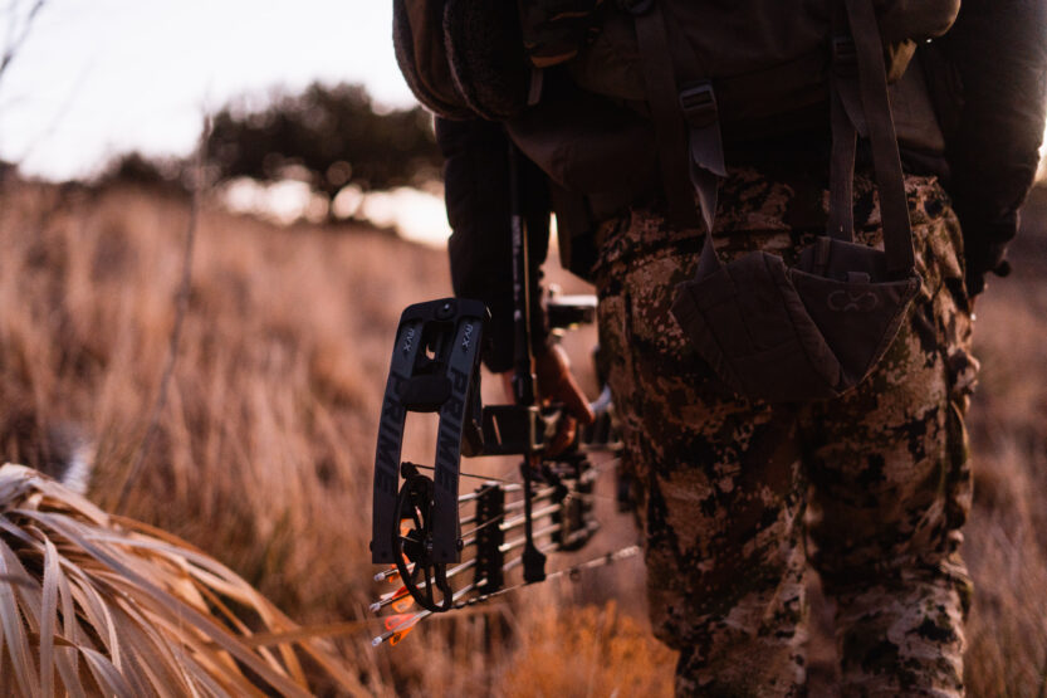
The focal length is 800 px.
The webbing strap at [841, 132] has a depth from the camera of 82.9 cm.
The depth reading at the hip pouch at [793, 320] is 80.8 cm.
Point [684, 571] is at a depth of 94.7 cm.
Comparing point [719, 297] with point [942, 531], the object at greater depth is point [942, 531].
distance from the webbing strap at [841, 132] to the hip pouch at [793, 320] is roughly 20.5 cm
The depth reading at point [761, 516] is 90.8 cm.
